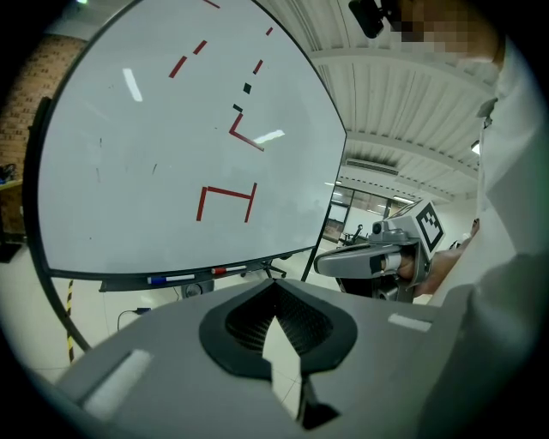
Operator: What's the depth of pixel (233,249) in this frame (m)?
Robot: ~0.383 m.
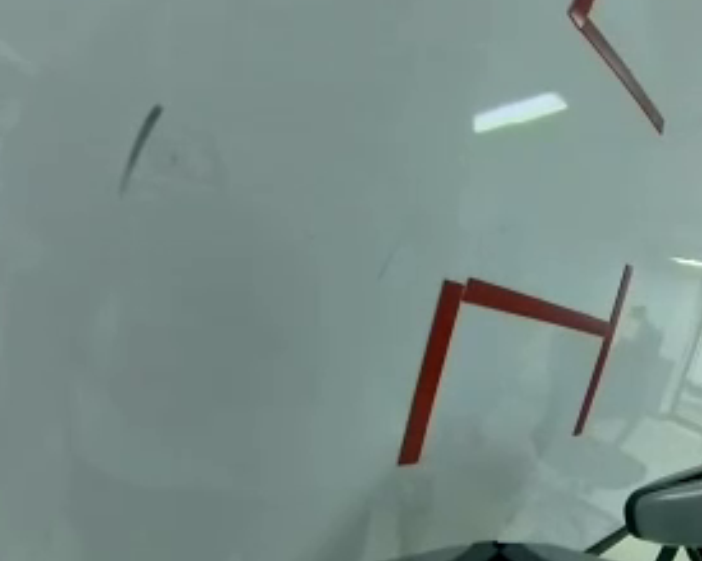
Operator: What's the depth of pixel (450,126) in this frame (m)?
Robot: ~0.139 m.
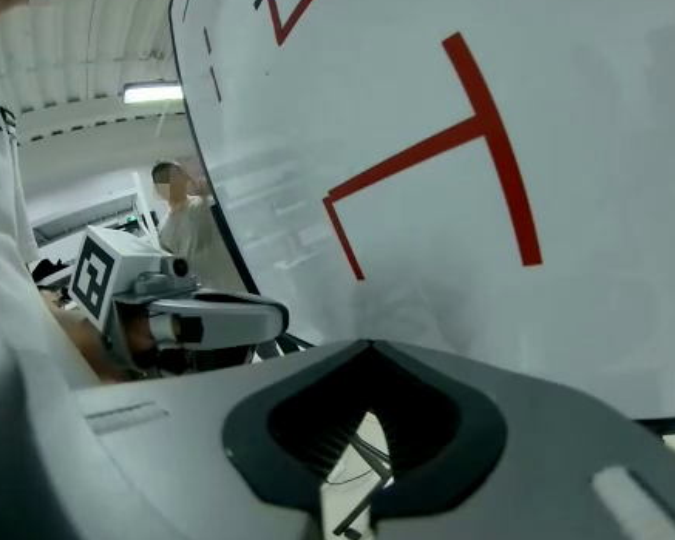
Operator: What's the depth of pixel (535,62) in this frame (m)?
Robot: ~0.050 m.
